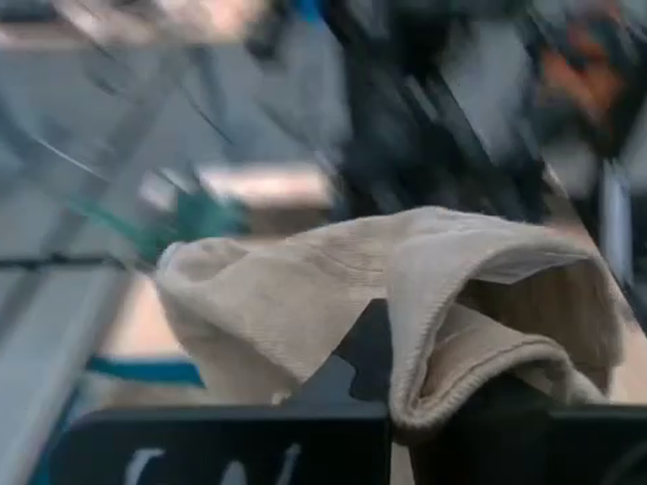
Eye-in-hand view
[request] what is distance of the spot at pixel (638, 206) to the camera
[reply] 27.2 in
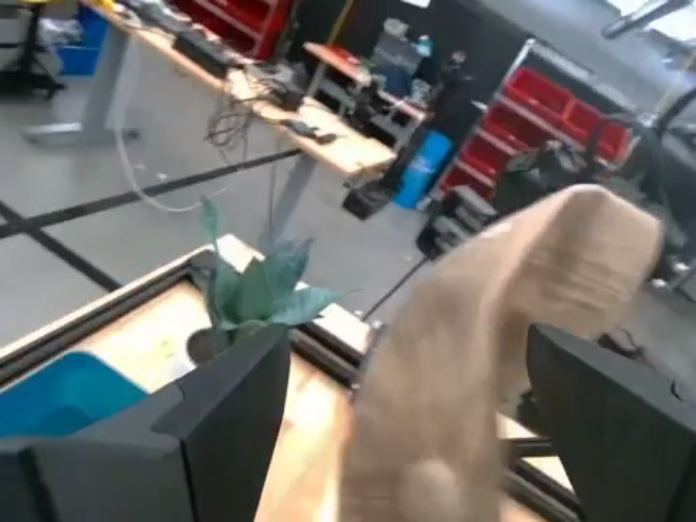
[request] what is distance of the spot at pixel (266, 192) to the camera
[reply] 129.4 in
